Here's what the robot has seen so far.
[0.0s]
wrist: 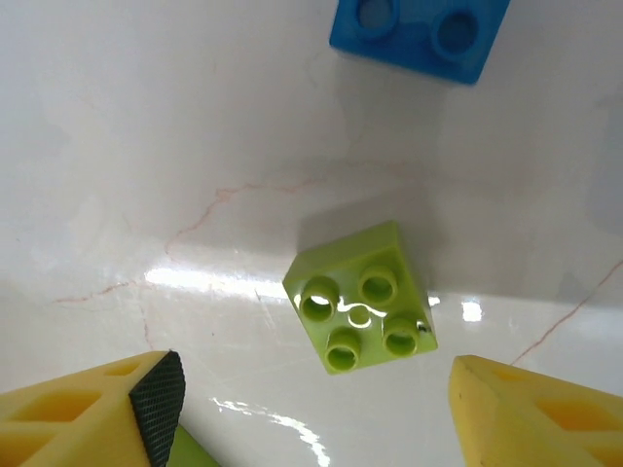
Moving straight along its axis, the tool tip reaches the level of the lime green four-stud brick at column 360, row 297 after 0.010 meters.
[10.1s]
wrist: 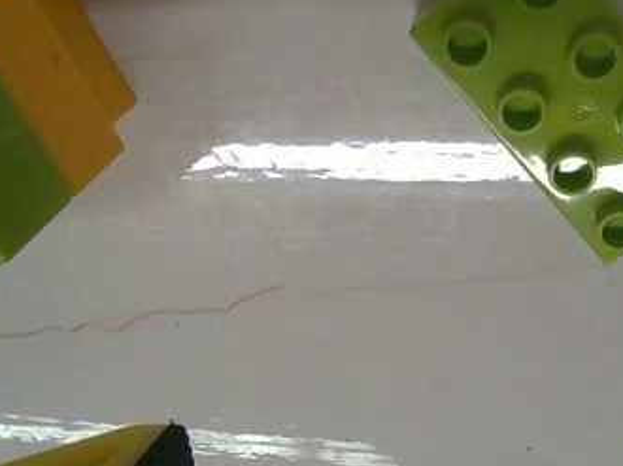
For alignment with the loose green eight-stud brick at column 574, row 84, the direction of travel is right.
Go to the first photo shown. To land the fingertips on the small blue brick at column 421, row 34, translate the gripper 0.020 meters to the right, 0.074 meters up and 0.016 meters forward.
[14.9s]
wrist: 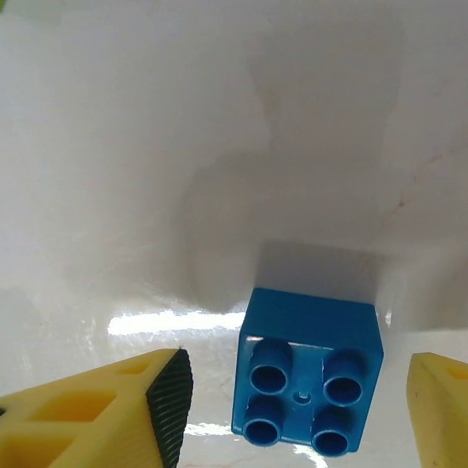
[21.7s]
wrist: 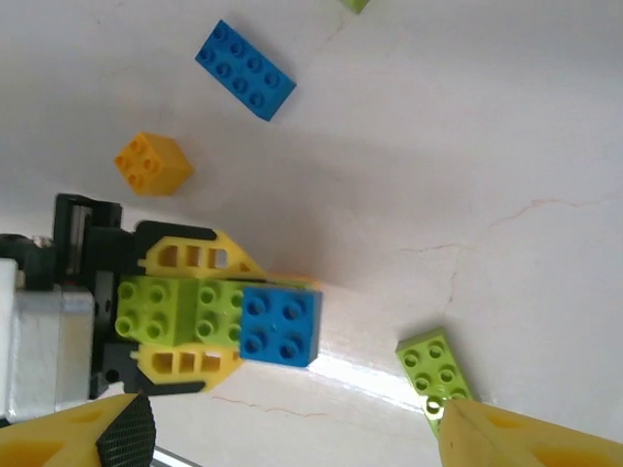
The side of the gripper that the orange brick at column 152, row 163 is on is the left.
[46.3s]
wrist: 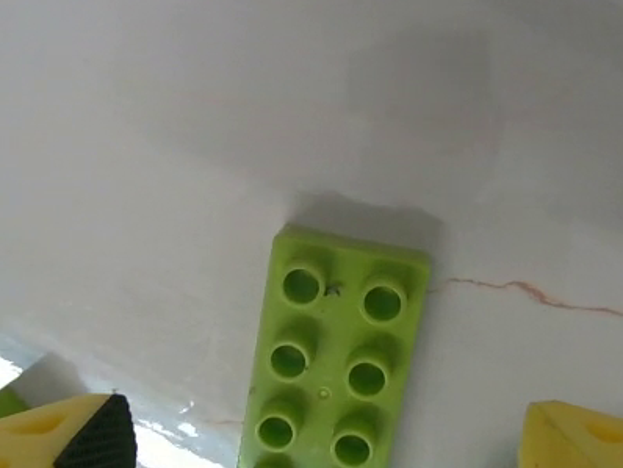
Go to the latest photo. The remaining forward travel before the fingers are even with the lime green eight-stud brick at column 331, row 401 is 0.029 meters.
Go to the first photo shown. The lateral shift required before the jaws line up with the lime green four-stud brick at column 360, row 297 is 0.011 meters to the right.
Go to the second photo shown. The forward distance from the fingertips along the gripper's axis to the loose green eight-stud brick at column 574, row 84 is 0.064 meters.
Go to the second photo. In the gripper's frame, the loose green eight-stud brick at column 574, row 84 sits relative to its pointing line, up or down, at 0.029 meters up.
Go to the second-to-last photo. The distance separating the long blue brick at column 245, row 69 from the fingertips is 0.249 meters.
